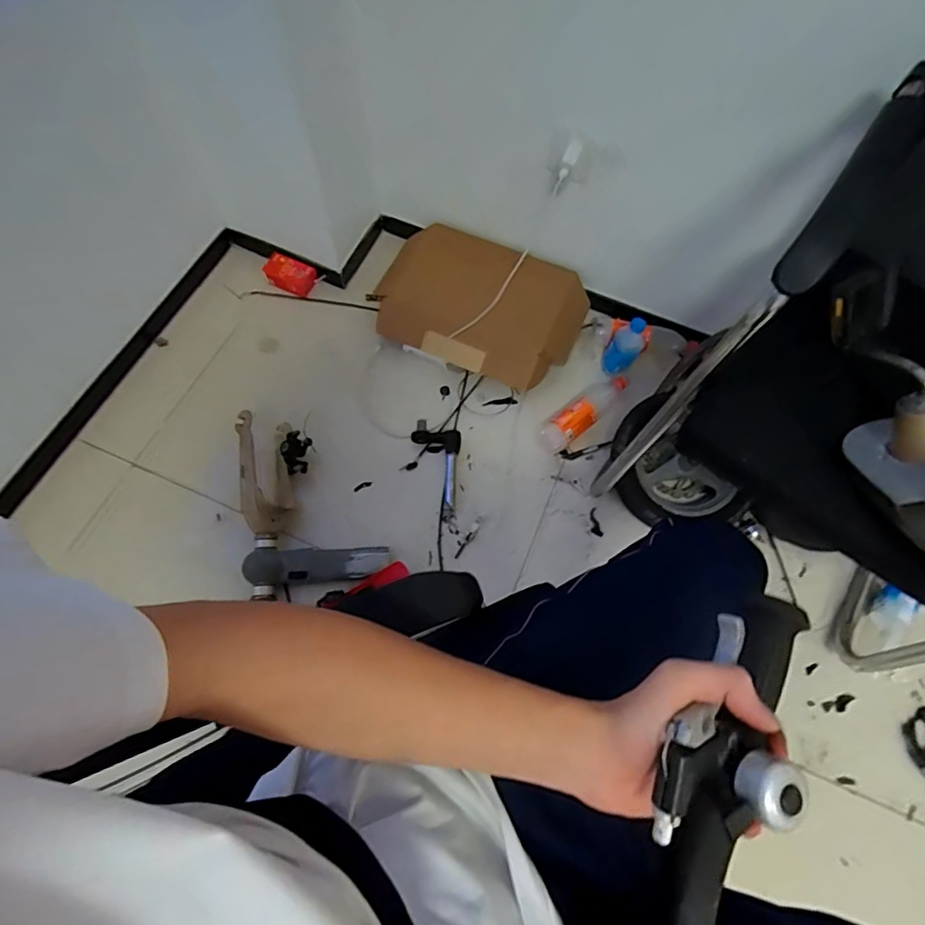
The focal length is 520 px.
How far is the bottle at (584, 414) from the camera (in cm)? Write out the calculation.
Opposite edges: (544, 446), (623, 376)
True span ≈ 22.7 cm
Apparent span = √((623 - 544)² + (446 - 376)²) = 106 px
Distance = focal length × true span / apparent span = 520 × 22.7 / 106 = 111.4 cm
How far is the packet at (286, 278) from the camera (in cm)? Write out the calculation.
Opposite edges: (265, 262), (314, 287)
True span ≈ 12.9 cm
Apparent span = √((314 - 265)² + (287 - 262)²) = 55 px
Distance = focal length × true span / apparent span = 520 × 12.9 / 55 = 122.0 cm
